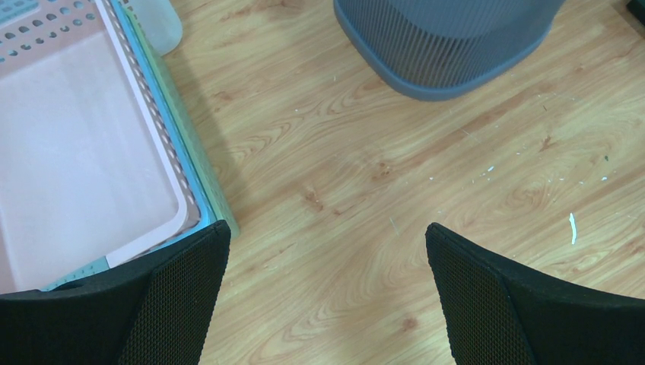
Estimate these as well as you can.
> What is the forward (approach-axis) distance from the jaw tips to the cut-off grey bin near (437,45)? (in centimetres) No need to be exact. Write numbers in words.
twenty-three centimetres
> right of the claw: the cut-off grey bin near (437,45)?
yes
